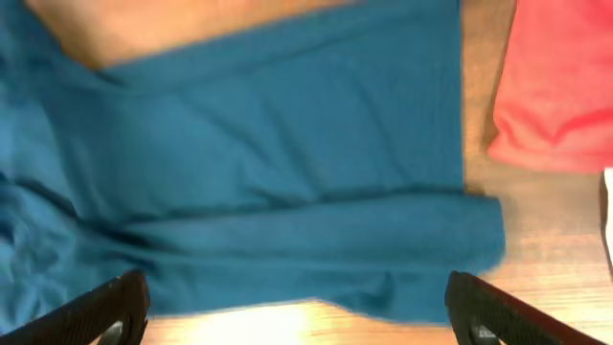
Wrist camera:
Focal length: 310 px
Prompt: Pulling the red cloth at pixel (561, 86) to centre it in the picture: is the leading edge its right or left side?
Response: Left.

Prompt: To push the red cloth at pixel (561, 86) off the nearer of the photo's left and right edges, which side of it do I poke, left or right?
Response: Left.

